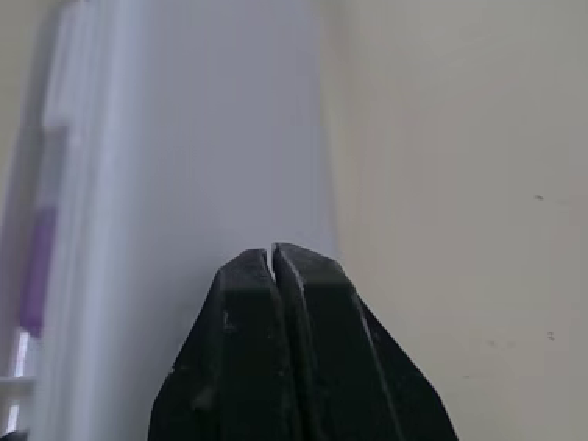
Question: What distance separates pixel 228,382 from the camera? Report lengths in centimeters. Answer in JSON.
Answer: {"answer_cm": 6.4}

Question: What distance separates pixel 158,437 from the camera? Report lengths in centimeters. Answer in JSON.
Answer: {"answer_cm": 6.1}

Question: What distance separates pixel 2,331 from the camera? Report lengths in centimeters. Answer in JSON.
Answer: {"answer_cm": 16.4}

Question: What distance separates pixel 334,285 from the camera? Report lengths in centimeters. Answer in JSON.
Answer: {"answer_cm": 7.6}

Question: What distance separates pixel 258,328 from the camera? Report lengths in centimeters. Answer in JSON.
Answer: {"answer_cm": 7.0}

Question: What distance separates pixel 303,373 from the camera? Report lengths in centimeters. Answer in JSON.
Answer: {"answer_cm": 6.6}

